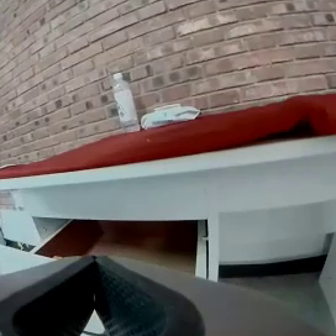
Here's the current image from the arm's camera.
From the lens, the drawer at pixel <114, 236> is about 19 inches away.
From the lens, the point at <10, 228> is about 44 inches away.
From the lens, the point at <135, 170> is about 6 inches away.
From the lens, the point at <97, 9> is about 25 inches away.
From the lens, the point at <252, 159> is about 5 inches away.
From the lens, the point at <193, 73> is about 27 inches away.
